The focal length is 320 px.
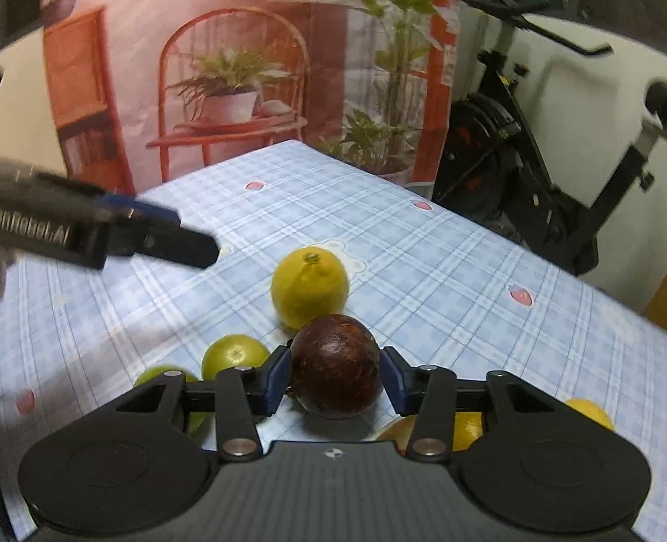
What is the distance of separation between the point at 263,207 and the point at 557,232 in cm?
85.7

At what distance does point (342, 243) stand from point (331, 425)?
182 mm

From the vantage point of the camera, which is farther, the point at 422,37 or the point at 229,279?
the point at 422,37

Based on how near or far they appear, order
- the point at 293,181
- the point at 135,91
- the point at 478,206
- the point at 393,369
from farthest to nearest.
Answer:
1. the point at 478,206
2. the point at 135,91
3. the point at 293,181
4. the point at 393,369

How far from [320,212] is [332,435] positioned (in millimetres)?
248

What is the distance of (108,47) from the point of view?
1.601ft

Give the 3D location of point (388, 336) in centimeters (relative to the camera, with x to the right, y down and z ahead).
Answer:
(3.9, 4.7, 22.7)

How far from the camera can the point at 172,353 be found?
204mm

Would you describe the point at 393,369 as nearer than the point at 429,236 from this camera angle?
Yes

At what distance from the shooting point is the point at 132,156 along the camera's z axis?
2.293 feet

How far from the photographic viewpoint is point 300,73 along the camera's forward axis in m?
0.735

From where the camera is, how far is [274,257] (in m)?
0.291

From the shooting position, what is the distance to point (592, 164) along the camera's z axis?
80.5 centimetres

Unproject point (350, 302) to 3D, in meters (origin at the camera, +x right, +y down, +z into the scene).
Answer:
(0.013, 0.024, 0.251)

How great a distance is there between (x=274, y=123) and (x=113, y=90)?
1.482 feet

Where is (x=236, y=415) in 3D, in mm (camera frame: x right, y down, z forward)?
(-22, 33, 67)

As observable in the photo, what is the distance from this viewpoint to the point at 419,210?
378 millimetres

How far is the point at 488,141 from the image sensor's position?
913mm

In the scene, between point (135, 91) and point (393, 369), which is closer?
point (393, 369)

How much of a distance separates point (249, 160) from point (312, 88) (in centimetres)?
44.2

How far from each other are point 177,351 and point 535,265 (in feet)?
1.150

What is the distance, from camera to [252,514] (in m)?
0.039

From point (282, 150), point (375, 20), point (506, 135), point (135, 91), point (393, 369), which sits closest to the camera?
point (393, 369)
